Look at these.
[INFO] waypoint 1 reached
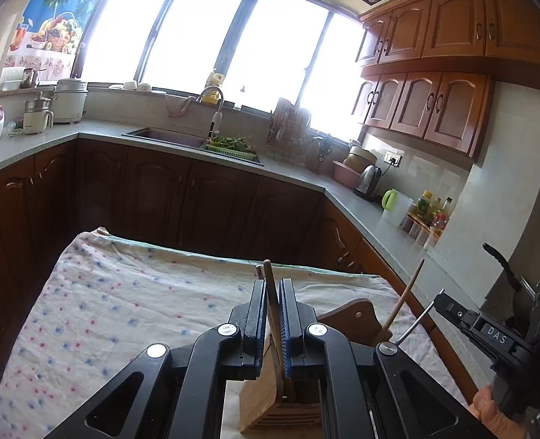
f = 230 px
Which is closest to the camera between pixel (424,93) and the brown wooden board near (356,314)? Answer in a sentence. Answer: The brown wooden board near (356,314) is the nearer one.
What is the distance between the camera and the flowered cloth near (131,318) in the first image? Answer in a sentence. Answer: Its depth is about 26.6 cm.
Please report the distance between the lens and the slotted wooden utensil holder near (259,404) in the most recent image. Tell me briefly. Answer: Around 15.4 cm.
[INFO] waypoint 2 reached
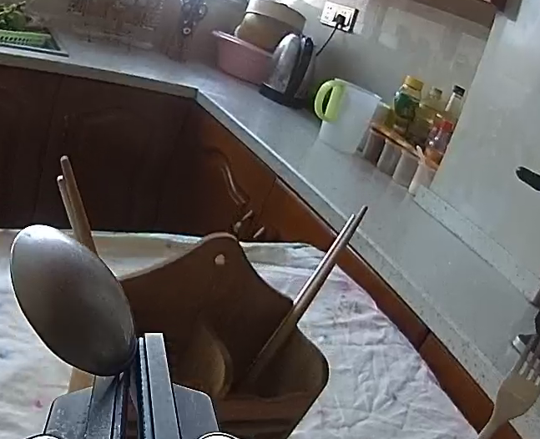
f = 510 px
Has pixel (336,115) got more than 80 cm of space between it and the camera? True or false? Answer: True.
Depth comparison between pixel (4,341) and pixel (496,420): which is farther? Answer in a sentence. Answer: That would be pixel (4,341).
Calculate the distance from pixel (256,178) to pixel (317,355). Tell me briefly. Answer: About 76.7 cm.
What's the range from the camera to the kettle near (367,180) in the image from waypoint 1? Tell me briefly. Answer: Estimated at 132.6 cm.
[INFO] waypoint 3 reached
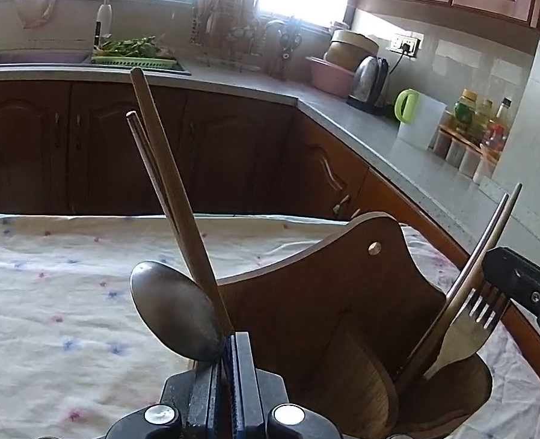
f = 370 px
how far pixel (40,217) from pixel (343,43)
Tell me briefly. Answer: 143.5 cm
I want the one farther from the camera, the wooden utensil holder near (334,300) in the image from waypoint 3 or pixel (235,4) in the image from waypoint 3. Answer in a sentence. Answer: Pixel (235,4) in the image from waypoint 3 lies farther out.
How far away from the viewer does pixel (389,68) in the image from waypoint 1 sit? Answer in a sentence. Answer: It's 107.9 cm away.
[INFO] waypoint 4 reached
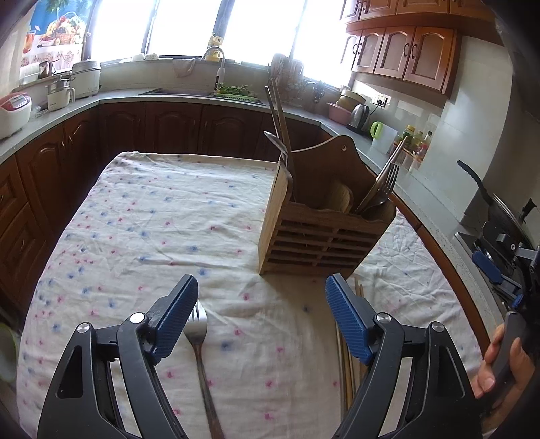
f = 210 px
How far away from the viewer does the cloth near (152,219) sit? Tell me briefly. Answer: Around 29.5 cm.
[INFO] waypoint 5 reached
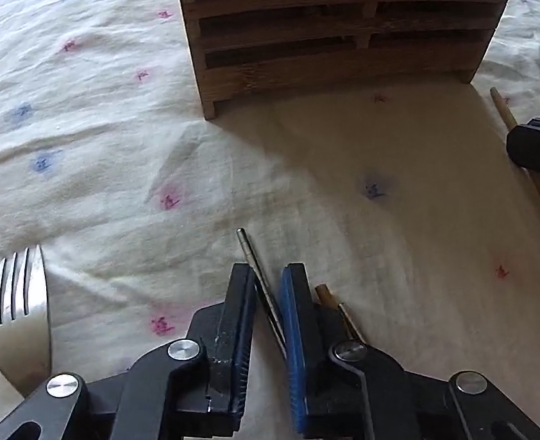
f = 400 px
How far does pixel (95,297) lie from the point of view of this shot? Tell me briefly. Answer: 12.5 cm or so.
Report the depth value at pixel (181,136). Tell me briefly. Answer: 15.7 cm or so.
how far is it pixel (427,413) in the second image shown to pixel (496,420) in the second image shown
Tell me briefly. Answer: ~32.3 cm
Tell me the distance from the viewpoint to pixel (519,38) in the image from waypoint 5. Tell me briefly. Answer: Close to 20.1 cm.
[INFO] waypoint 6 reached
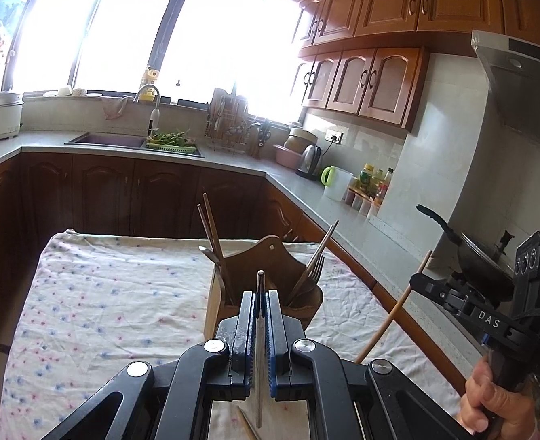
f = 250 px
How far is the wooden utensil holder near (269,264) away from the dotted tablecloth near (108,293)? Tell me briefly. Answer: Looks like 29.1 cm.
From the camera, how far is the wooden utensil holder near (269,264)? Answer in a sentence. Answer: It's roughly 35.2 cm from the lens.
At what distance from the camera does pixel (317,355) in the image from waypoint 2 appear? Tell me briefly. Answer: Around 32.6 cm.
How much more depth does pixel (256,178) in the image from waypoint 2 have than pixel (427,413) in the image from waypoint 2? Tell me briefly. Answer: Around 53.0 cm deeper.
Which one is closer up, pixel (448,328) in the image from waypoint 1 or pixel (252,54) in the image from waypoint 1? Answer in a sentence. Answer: Pixel (448,328) in the image from waypoint 1 is closest.
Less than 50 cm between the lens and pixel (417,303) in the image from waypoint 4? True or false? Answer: True.
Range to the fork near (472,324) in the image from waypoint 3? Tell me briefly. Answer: Close to 17.8 cm.
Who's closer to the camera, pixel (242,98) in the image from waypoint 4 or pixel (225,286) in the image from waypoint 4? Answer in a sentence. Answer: That's pixel (225,286) in the image from waypoint 4.
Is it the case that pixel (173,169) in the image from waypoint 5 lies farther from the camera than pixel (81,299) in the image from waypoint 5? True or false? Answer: True.
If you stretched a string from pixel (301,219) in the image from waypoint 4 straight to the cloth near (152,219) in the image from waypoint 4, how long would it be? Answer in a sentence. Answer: I get 22.7 cm.
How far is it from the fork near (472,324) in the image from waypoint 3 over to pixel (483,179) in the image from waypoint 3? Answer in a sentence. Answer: That's roughly 83.4 cm.
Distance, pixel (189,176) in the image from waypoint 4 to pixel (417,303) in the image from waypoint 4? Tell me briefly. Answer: Straight line: 51.3 cm.
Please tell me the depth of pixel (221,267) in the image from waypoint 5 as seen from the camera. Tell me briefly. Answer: 13.2 cm.
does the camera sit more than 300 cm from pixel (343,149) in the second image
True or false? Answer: False.
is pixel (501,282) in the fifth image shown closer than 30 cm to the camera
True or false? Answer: True.
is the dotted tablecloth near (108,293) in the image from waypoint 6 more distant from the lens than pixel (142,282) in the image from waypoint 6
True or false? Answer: False.
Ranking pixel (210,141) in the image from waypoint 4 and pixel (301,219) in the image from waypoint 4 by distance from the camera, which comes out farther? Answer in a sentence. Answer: It's pixel (210,141) in the image from waypoint 4.
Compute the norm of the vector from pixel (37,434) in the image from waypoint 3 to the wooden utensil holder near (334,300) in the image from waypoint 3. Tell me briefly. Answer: About 20.7 cm, straight-line.
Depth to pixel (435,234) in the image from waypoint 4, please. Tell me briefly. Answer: Approximately 42.5 cm.
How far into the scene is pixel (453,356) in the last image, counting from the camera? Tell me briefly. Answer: 39.3 cm from the camera.
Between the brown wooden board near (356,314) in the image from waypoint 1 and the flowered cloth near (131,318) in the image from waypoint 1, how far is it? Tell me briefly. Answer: Approximately 29.3 cm.
